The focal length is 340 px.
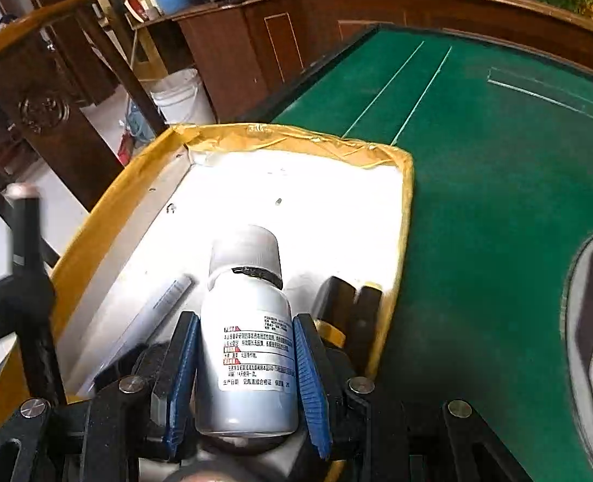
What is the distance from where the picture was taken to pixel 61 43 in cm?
229.5

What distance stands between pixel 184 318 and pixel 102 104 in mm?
3633

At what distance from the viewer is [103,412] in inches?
2.25

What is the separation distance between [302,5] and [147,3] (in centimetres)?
96.8

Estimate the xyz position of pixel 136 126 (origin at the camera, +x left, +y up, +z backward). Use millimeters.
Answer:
(1080, 801, -2016)

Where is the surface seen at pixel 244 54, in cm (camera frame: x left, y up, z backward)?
(21.7, 88.4, -140.0)

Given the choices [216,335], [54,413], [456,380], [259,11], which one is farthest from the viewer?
[259,11]

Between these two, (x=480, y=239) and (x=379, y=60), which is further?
(x=379, y=60)

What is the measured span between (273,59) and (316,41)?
9.37 inches

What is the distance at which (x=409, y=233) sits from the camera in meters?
0.212

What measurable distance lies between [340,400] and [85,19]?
2.485 ft

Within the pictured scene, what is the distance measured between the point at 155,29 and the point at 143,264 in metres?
2.109

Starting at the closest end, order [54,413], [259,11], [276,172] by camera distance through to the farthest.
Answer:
[54,413], [276,172], [259,11]

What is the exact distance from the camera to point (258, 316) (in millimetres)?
105

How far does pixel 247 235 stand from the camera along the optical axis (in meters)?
0.132

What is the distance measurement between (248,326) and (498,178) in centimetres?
22.8

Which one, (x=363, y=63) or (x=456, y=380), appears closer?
(x=456, y=380)

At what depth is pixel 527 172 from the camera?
225 millimetres

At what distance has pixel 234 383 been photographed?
0.295ft

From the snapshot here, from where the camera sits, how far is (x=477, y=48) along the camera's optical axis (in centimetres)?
38.8

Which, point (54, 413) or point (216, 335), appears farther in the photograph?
point (216, 335)

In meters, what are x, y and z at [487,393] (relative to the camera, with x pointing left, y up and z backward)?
(-0.102, -0.076, -0.139)

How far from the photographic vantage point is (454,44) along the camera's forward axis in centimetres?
40.2
